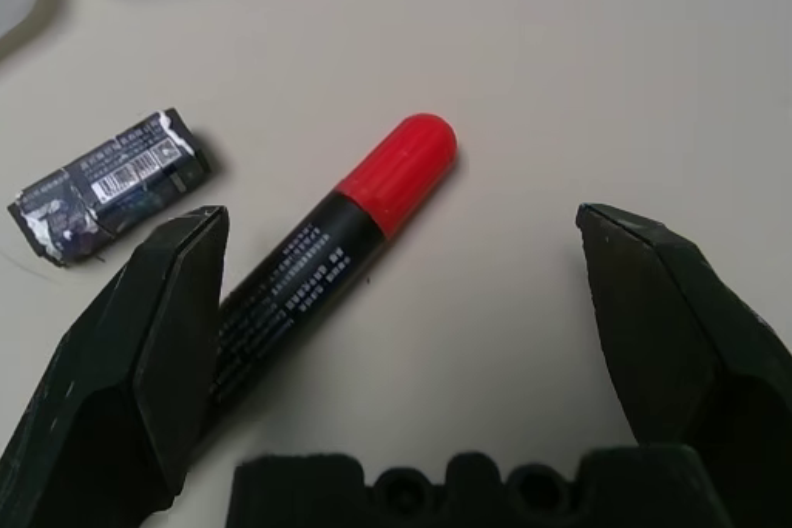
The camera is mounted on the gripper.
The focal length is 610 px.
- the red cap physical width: 1.7 cm
